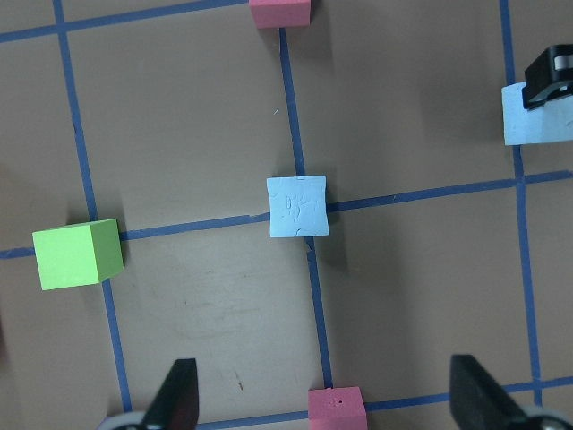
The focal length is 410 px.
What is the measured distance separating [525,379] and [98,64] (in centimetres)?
60.7

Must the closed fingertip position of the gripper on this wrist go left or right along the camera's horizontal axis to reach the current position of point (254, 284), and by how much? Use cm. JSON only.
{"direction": "left", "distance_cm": 5.3}

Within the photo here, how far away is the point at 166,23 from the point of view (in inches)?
17.98

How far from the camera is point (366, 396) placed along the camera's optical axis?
19.21 inches

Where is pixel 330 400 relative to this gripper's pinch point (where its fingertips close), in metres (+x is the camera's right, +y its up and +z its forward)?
(0.034, -0.152, 0.306)

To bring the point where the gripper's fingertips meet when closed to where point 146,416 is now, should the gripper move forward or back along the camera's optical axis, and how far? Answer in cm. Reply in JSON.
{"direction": "back", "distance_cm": 4.9}

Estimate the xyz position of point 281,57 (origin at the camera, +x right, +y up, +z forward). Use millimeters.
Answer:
(-10, 172, 456)

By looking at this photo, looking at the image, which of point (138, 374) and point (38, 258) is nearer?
point (38, 258)

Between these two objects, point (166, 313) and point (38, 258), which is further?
point (166, 313)

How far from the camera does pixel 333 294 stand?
47.9cm

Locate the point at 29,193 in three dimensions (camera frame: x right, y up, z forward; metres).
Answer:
(-0.301, 0.025, 0.478)

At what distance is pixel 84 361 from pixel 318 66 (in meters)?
0.44

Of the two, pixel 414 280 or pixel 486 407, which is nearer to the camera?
pixel 486 407

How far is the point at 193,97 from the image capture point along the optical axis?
463 millimetres

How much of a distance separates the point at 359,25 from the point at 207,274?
1.071 ft

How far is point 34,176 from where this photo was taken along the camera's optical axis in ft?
1.56

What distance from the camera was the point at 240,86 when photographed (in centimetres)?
46.1

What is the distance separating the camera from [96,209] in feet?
1.57

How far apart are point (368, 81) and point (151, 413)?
1.369 feet

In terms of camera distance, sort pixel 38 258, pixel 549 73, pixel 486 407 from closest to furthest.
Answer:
1. pixel 486 407
2. pixel 549 73
3. pixel 38 258

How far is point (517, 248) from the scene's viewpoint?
46.7 cm

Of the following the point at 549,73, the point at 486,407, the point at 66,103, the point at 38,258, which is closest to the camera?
the point at 486,407

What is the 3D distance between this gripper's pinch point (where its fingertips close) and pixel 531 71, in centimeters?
30.0

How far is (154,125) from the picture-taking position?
46.7 centimetres

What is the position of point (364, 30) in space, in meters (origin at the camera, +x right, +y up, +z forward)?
(0.081, 0.201, 0.452)

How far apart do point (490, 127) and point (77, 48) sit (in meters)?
0.47

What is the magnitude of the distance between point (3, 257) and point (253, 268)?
296mm
